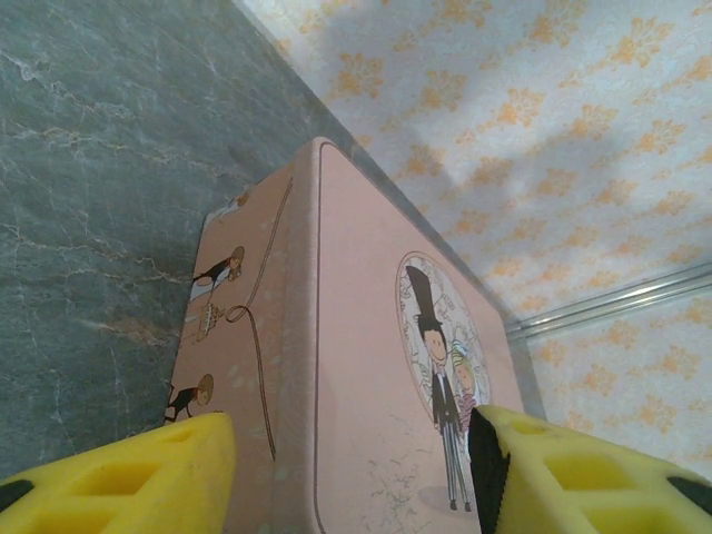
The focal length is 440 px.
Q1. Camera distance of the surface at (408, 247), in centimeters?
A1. 25.2 cm

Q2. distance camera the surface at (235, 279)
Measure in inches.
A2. 7.8 in

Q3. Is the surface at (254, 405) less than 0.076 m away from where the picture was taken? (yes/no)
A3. no

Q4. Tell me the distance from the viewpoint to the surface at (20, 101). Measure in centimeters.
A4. 18.4 cm

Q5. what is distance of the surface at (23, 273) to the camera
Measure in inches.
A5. 6.3 in

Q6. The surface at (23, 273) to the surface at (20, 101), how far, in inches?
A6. 3.1 in

